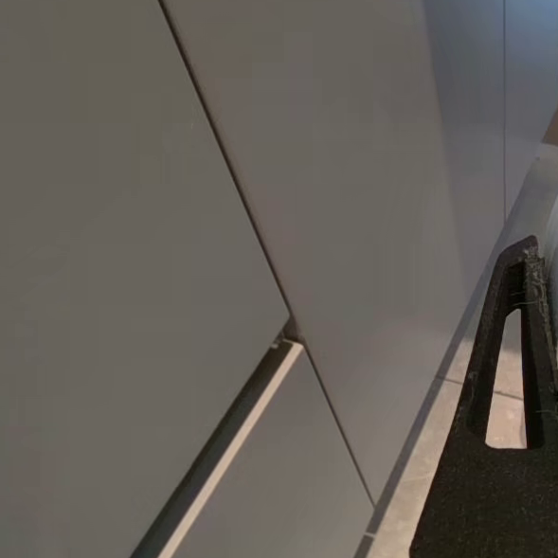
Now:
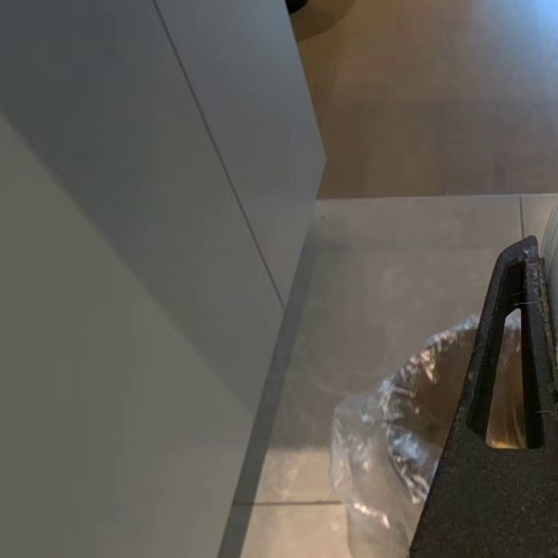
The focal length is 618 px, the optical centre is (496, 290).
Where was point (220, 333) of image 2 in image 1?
[470, 218]
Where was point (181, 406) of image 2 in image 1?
[439, 264]
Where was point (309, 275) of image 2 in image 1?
[522, 204]
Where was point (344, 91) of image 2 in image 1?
out of view
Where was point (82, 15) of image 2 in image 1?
out of view
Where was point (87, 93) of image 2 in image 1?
out of view
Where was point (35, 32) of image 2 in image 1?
out of view
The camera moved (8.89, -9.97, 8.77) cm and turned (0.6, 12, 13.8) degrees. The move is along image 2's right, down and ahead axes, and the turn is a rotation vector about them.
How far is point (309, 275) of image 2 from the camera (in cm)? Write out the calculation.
Same point in image 1: (522, 204)
Lens distortion: small
With the camera's turn undone = (522, 204) rotated by (-0.6, -12, -13.8) degrees = (372, 221)
Shift in x = 372 - 309 = 63 px
Pixels from centre = 372 - 496 = -124 px
Depth = (focal length * move right - pixels from centre * move ahead) / shift = (618 * 8.89 - (-124) * 8.77) / 63 = (5494.02 - (-1087.48)) / 63 = 6581.5 / 63 = 104.5 cm
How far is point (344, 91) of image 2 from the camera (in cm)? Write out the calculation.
Same point in image 1: out of view, so can't triangulate
Depth: about 143.2 cm
